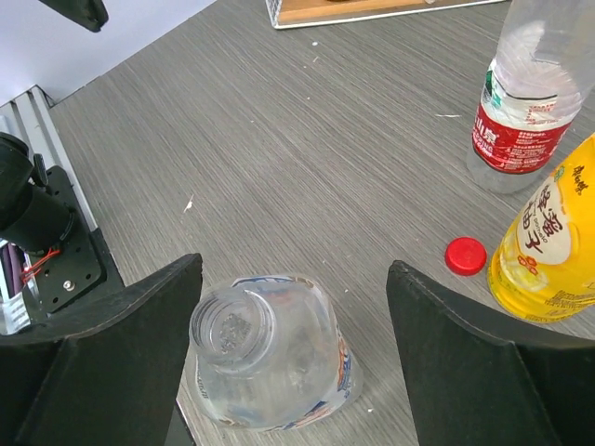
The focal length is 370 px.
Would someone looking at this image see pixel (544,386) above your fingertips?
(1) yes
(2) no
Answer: 2
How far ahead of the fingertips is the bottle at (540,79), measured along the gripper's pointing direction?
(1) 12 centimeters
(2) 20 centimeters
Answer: 1
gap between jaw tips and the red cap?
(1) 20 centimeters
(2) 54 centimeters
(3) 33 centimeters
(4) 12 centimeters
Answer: 1
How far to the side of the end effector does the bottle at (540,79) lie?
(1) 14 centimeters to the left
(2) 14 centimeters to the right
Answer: 2
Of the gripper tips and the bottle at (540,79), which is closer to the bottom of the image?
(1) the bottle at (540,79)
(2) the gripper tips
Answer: 2
